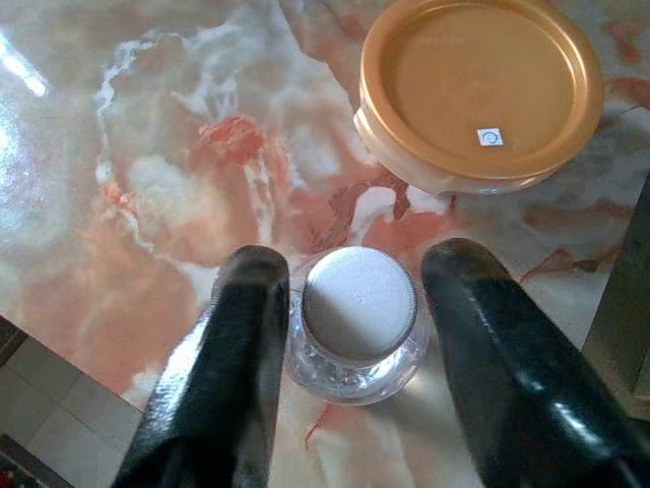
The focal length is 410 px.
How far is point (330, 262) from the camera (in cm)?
10.2
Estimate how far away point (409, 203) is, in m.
0.246
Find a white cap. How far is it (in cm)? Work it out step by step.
Pixel: (360, 304)
Opposite edges: (359, 247), (359, 361)
Apparent size = 361 - 247 = 114 px
Physical size: about 2.7 cm
Distance from the camera = focal length * physical size / apparent size = 410 * 2.7 / 114 = 9.7 cm
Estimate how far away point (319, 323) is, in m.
0.098
